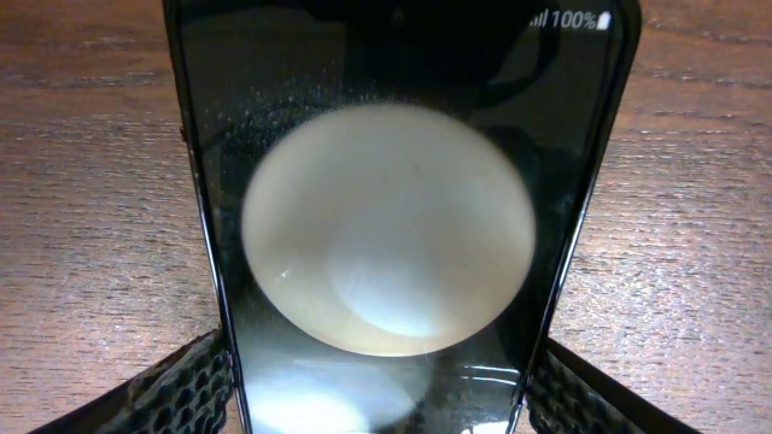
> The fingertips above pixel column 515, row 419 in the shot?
Yes
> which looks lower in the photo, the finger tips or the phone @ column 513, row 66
The finger tips
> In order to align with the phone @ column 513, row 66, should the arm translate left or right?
Right
